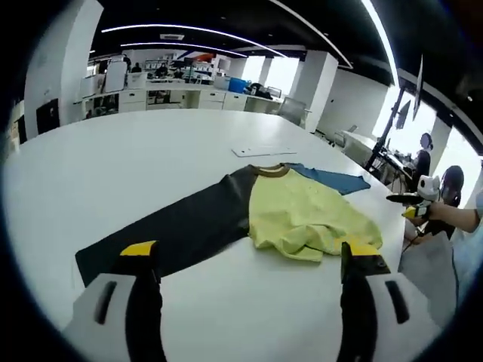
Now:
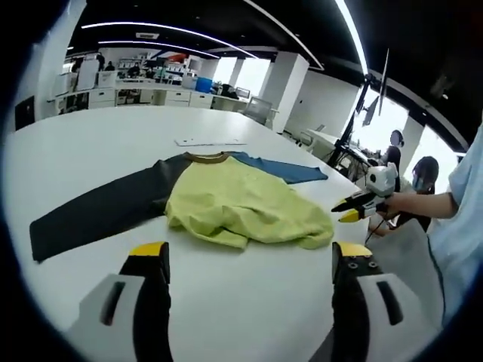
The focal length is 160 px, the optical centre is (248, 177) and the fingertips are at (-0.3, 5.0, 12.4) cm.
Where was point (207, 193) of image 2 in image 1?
[284, 211]
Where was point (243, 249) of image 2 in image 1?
[319, 262]
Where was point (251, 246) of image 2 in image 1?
[325, 259]
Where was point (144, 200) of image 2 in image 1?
[229, 221]
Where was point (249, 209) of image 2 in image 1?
[323, 226]
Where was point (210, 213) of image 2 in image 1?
[296, 234]
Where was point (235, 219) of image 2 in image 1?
[315, 237]
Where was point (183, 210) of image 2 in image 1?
[267, 231]
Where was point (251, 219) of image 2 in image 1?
[326, 235]
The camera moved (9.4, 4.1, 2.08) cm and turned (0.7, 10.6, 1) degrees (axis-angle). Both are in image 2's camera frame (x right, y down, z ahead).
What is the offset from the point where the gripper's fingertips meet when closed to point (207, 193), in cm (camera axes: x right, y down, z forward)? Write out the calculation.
Match in image 1: (284, 211)
Lens distortion: small
With the camera's turn undone = (284, 211) rotated by (-0.7, -10.6, -1) degrees = (254, 212)
Shift in x = 254 − 207 = 47 px
Pixels from centre = 254 − 248 = 6 px
Depth = (focal length × move right − pixels from centre × move ahead) / shift = (160 × 9.4 − 6 × 2.08) / 47 = (1504 − 12.48) / 47 = 1491.52 / 47 = 31.7 cm
Right of the camera ≈ -8.4 cm
Down from the camera ≈ 3.2 cm
Offset = (right, down, depth) − fingertips = (-8.4, 3.2, 31.7) − (-0.3, 5.0, 12.4) = (-8.1, -1.8, 19.3) cm
If I closed now, would that point be between the fingertips? no
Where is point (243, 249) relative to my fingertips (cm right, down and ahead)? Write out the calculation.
Match in image 1: (319, 262)
Lens distortion: too large to triangulate
Estimated depth ≈ 23.8 cm
Right of the camera ≈ -0.9 cm
Down from the camera ≈ 11.5 cm
Offset = (right, down, depth) − fingertips = (-0.9, 11.5, 23.8) − (-0.3, 5.0, 12.4) = (-0.6, 6.5, 11.4) cm
If I closed now, would that point be between the fingertips? no
